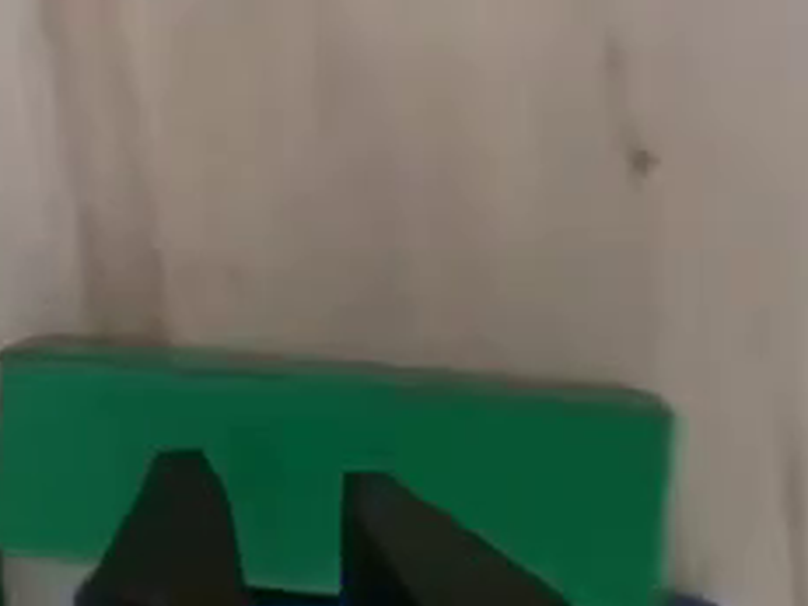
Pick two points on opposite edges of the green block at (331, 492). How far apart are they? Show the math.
Physical size ≈ 2.6 cm
Endpoints: (321, 594), (345, 364)
Size in the image = √((345 − 321)² + (594 − 364)²) = 231 px
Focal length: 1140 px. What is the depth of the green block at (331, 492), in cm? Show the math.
Depth = focal length × physical size ÷ size in the image = 1140 × 2.6 ÷ 231 = 12.8 cm
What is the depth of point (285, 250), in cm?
13.7
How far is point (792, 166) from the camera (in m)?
0.126
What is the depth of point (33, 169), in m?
0.141
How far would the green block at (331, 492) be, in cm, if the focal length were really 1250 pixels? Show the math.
Depth = focal length × physical size ÷ size in the image = 1250 × 2.6 ÷ 231 = 14.1 cm
